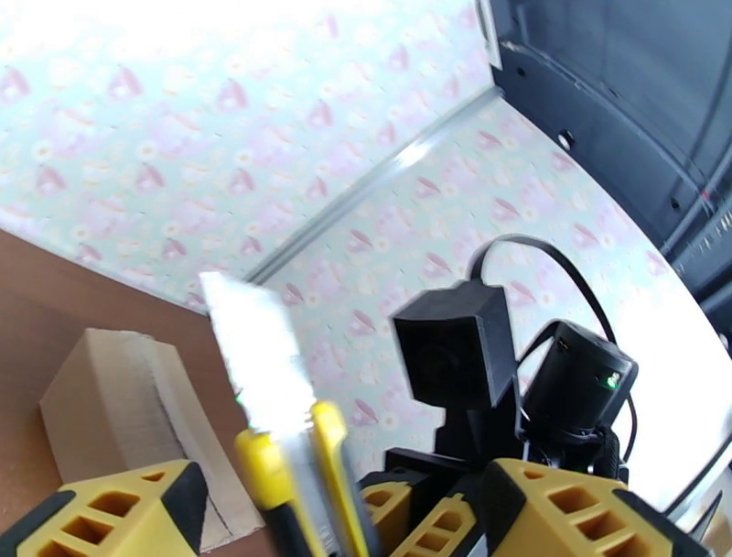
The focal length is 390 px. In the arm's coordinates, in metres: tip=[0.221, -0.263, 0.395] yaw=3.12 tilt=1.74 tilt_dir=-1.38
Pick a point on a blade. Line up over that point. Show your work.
Blade: at (252, 329)
Spot straight below the gripper: (297, 509)
Error right in the picture ~ -0.044 m
Error up in the picture ~ 0.018 m
Picture right, in the arm's axes = (cos(yaw), sin(yaw)) = (cos(3.12), sin(3.12)) = (-1.000, 0.022)
Picture up, in the arm's axes = (-sin(yaw), cos(yaw)) = (-0.022, -1.000)
Move = error right * picture right + error up * picture up = -0.044 * (-1.000, 0.022) + 0.018 * (-0.022, -1.000) = (0.044, -0.019) m
Goal = tip + move = (0.221, -0.263) + (0.044, -0.019) = (0.265, -0.282) m
Distance to move = sqrt(0.044**2 + (-0.019)**2) = 0.048 m
Lined up to begin with (within 0.02 m)? 0.048 >= 0.02, so no
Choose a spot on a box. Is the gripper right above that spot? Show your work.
Box: at (120, 407)
Spot straight below the gripper: (297, 509)
Error right in the picture ~ -0.052 m
Error up in the picture ~ 0.181 m
Picture right, in the arm's axes = (cos(yaw), sin(yaw)) = (cos(3.12), sin(3.12)) = (-1.000, 0.022)
Picture up, in the arm's axes = (-sin(yaw), cos(yaw)) = (-0.022, -1.000)
Move = error right * picture right + error up * picture up = -0.052 * (-1.000, 0.022) + 0.181 * (-0.022, -1.000) = (0.048, -0.182) m
Goal = tip + move = (0.221, -0.263) + (0.048, -0.182) = (0.269, -0.445) m
Distance to move = sqrt(0.048**2 + (-0.182)**2) = 0.188 m
Lined up (within 0.02 m)? 0.188 >= 0.02, so no
